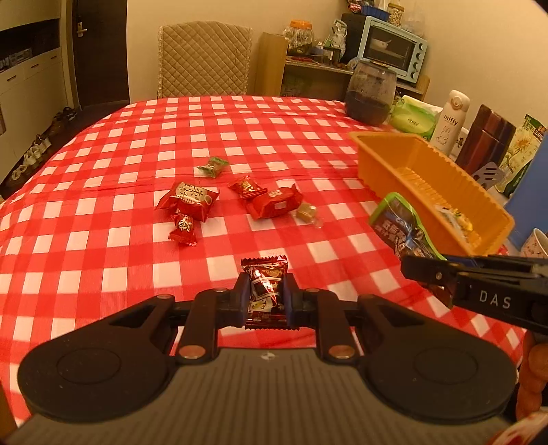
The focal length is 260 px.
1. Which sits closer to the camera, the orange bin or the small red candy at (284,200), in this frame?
the small red candy
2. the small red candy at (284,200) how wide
~1.2 inches
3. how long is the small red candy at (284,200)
~2.5 inches
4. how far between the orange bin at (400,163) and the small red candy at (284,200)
~11.6 inches
